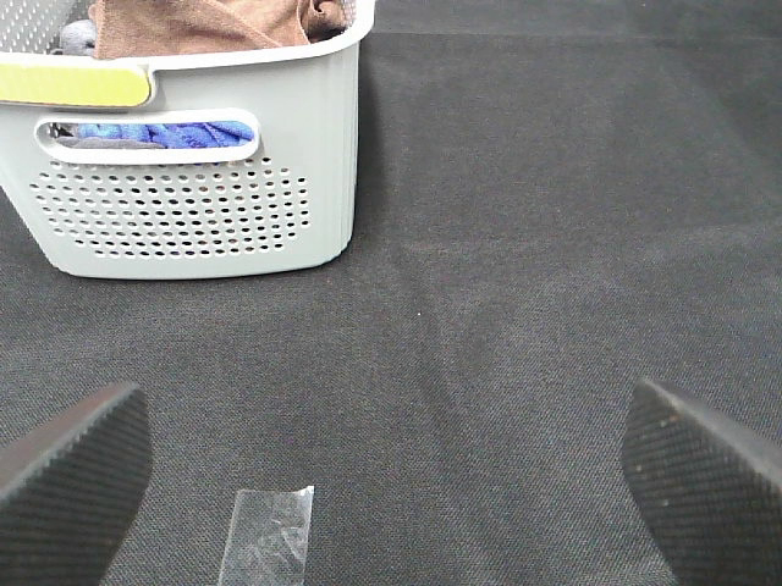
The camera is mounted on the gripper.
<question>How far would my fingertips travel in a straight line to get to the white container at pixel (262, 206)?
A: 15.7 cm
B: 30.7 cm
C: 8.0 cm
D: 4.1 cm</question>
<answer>B</answer>
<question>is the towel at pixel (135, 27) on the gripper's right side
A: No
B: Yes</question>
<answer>A</answer>
